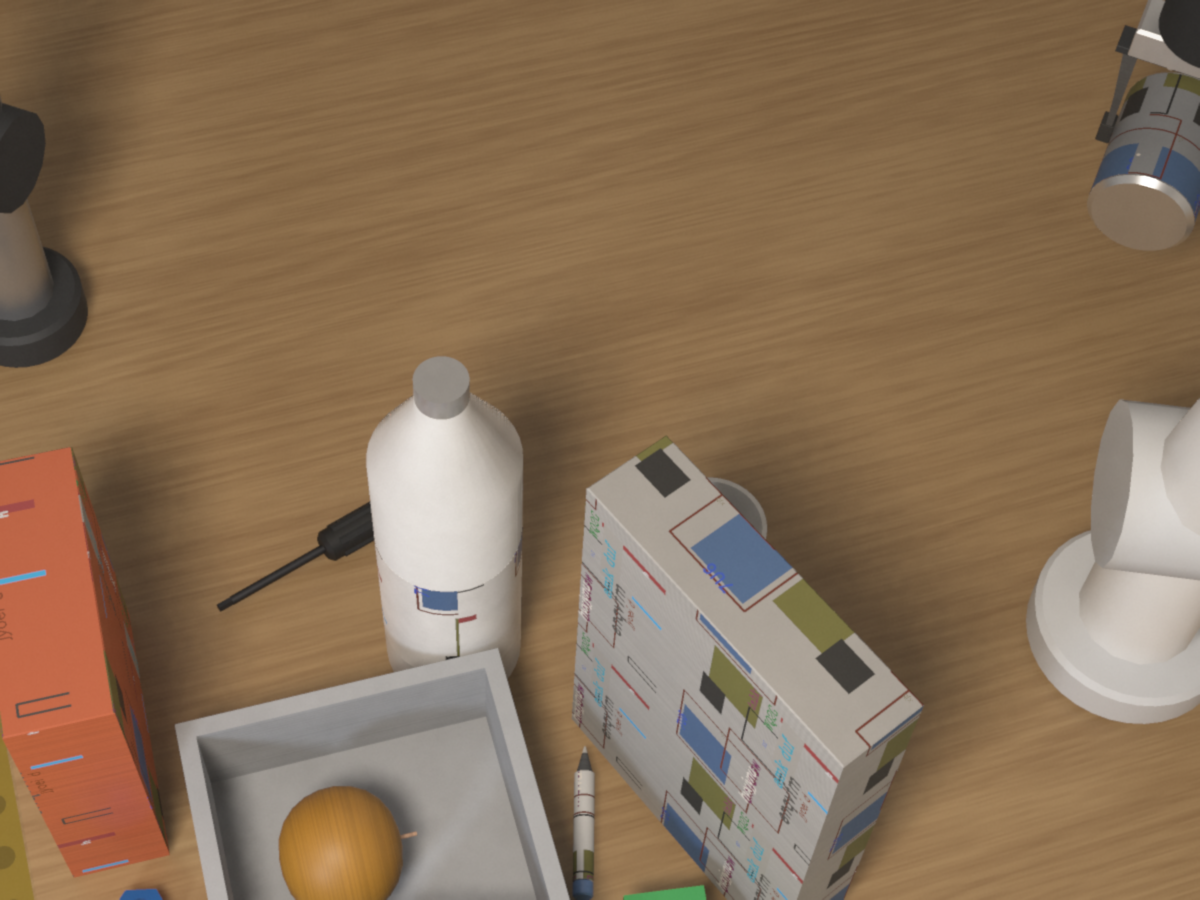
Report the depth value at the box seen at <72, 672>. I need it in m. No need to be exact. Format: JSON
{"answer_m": 1.1}
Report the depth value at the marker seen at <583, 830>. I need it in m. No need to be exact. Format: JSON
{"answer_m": 1.3}
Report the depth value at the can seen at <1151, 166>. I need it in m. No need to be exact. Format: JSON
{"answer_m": 1.4}
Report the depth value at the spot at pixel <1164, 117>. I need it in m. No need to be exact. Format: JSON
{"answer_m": 1.4}
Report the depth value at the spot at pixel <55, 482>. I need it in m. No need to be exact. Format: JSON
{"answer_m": 1.2}
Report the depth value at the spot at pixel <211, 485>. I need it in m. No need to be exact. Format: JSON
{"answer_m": 1.4}
